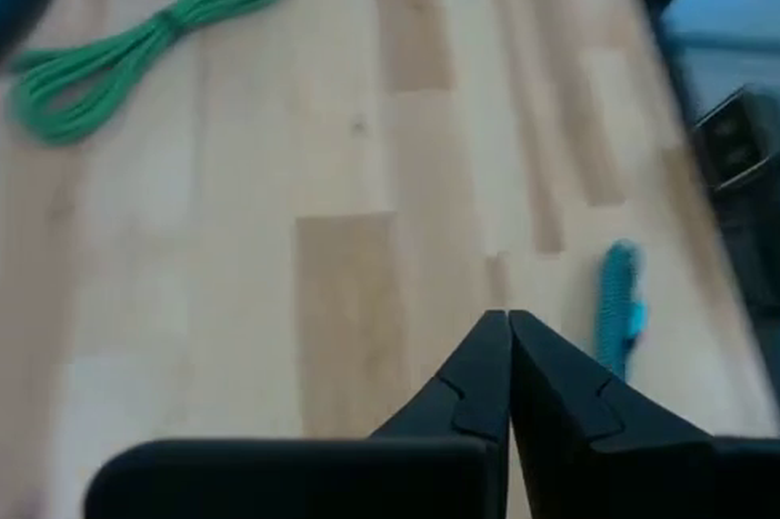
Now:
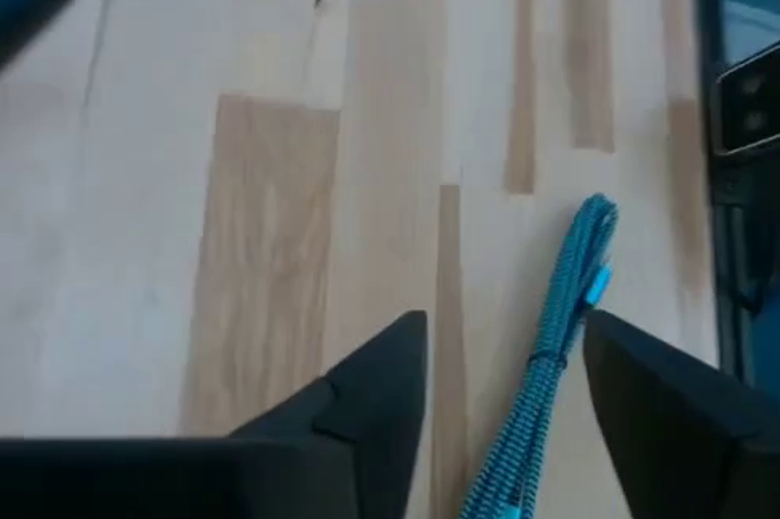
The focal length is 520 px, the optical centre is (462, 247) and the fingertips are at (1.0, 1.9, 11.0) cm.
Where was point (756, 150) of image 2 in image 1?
[745, 179]
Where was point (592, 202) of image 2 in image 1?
[616, 247]
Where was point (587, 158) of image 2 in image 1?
[602, 213]
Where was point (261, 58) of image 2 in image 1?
[322, 183]
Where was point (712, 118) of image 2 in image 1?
[700, 159]
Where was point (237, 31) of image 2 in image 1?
[299, 165]
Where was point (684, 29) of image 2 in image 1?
[655, 89]
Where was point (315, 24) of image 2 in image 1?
[360, 148]
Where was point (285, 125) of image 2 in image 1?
[351, 233]
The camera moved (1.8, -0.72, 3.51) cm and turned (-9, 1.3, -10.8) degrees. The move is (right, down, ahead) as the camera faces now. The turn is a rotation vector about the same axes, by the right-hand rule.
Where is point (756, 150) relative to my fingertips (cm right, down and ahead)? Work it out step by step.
In image 1: (745, 179)
Lens distortion: small
Corrected for the turn = (745, 179) rotated by (9, -1.3, 10.8) degrees = (752, 150)
Shift in x = 752 - 756 = -4 px, too small to triangulate
Depth: about 24.3 cm
Right of the camera: about 13.9 cm
Down from the camera: about -4.6 cm
Offset = (right, down, depth) - fingertips = (13.9, -4.6, 24.3) - (1.0, 1.9, 11.0) = (12.9, -6.5, 13.3) cm
Between the fingers? no
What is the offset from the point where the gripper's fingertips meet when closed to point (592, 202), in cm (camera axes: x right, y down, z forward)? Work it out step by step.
In image 1: (616, 247)
Lens distortion: small, but the parallax is too slight for a reliable depth
Depth: about 23.8 cm
Right of the camera = (x - centre x) * depth / focal length = (592 - 462) * 23.8 / 520 = 6.0 cm
Down from the camera = (y - centre y) * depth / focal length = (202 - 247) * 23.8 / 520 = -2.1 cm
Offset = (right, down, depth) - fingertips = (6.0, -2.1, 23.8) - (1.0, 1.9, 11.0) = (5.0, -4.0, 12.8) cm
Between the fingers? no
